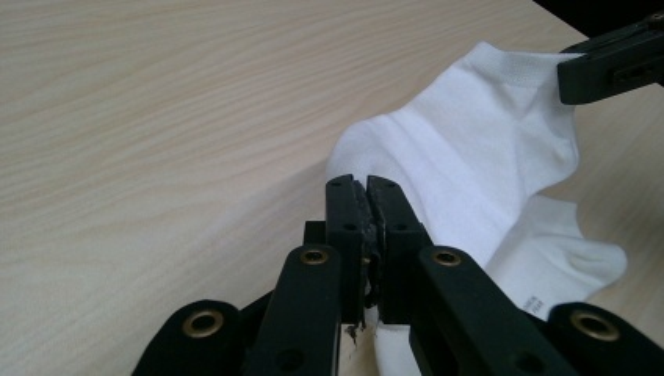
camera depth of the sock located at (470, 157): 17 centimetres.
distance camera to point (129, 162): 19 centimetres.
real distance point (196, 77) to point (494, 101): 19 centimetres.
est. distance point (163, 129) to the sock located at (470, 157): 17 centimetres.
